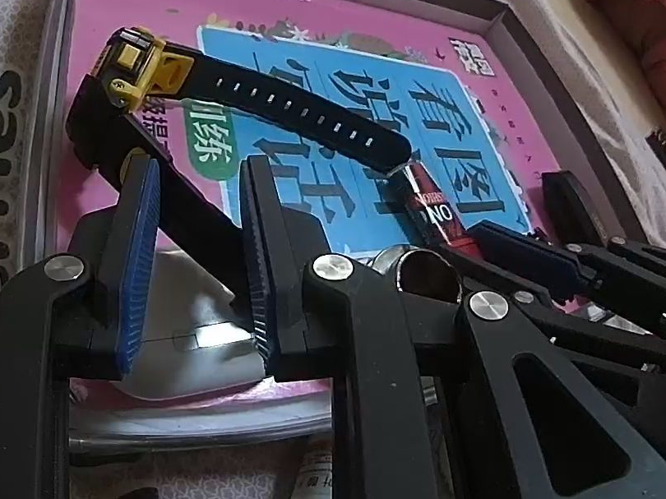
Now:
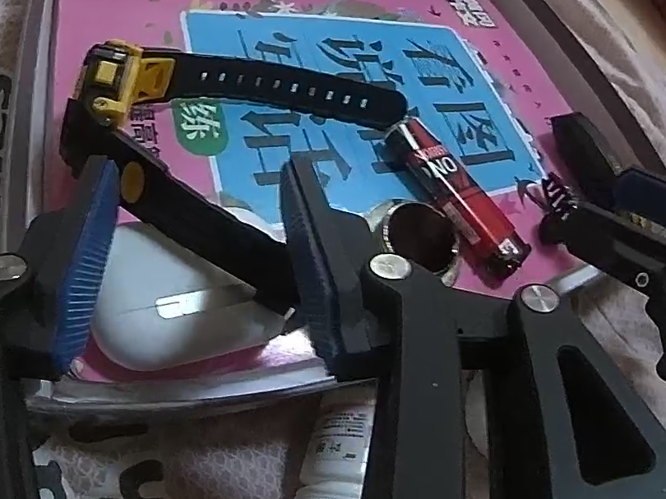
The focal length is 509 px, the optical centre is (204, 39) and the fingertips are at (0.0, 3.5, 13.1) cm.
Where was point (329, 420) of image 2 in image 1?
[321, 455]
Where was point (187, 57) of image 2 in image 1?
[206, 59]
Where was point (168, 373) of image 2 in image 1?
[168, 402]
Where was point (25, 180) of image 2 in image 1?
[38, 185]
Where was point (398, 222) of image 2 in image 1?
[409, 269]
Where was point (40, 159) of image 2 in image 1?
[49, 167]
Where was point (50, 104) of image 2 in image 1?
[61, 108]
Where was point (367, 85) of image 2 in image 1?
[373, 124]
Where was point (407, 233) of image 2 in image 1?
[417, 280]
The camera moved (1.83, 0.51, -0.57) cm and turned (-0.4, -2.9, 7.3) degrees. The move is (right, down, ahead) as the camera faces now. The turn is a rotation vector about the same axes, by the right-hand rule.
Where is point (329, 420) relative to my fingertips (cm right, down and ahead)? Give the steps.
Same point in image 1: (321, 455)
Lens distortion: too large to triangulate
Depth by eye ≈ 11.1 cm
Right of the camera ≈ 3.6 cm
Down from the camera ≈ 10.8 cm
Offset = (right, down, depth) − fingertips = (3.6, 10.8, 11.1) − (0.0, 3.5, 13.1) = (3.6, 7.3, -2.0) cm
Is that point where the fingertips would close? no
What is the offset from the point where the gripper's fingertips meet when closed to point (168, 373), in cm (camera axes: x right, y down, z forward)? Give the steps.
Same point in image 1: (168, 402)
Lens distortion: too large to triangulate
Depth by eye ≈ 11.7 cm
Right of the camera ≈ -1.0 cm
Down from the camera ≈ 9.1 cm
Offset = (right, down, depth) − fingertips = (-1.0, 9.1, 11.7) − (0.0, 3.5, 13.1) = (-1.0, 5.6, -1.4) cm
Is that point where the fingertips would close? no
